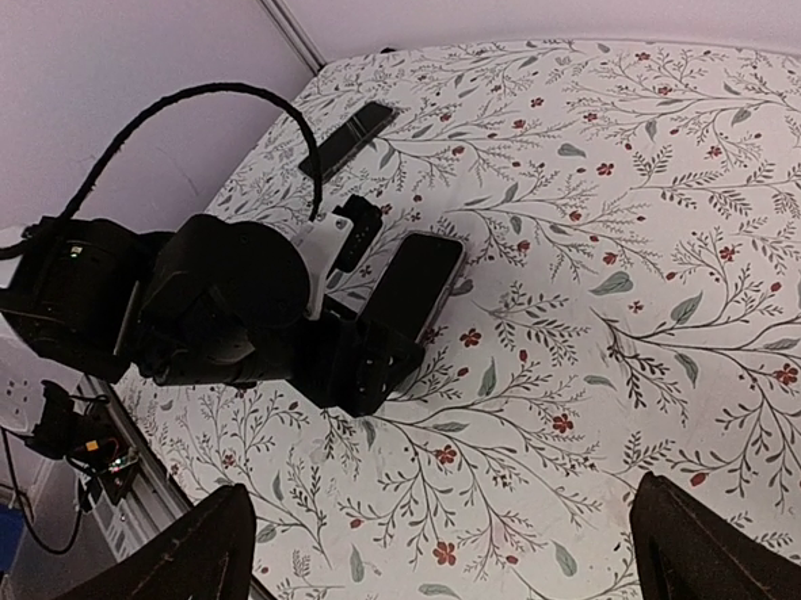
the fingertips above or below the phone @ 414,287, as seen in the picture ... below
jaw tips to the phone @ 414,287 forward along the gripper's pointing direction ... 299 millimeters
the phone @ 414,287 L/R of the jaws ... left
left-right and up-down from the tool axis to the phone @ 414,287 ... left by 19 millimeters, down by 91 millimeters
